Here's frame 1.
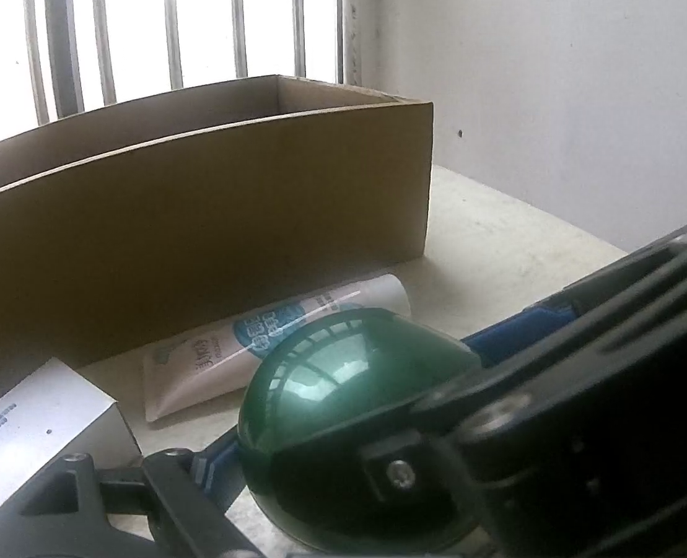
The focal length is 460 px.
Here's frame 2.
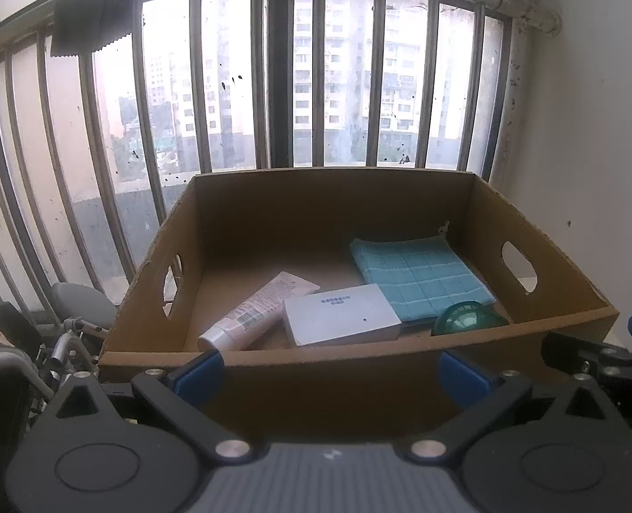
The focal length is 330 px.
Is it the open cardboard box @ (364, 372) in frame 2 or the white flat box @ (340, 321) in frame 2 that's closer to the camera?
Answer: the open cardboard box
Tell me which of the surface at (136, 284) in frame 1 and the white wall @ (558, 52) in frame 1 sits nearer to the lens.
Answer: the surface at (136, 284) in frame 1
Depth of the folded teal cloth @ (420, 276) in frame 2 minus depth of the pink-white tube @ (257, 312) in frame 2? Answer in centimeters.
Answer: 5.7 cm
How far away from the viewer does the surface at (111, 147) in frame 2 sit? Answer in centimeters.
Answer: 68.5 cm
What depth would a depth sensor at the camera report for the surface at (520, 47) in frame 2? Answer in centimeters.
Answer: 62.5 cm
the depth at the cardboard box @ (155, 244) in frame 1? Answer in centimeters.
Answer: 29.1 cm
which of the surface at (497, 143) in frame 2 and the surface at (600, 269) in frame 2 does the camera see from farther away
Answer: the surface at (497, 143) in frame 2
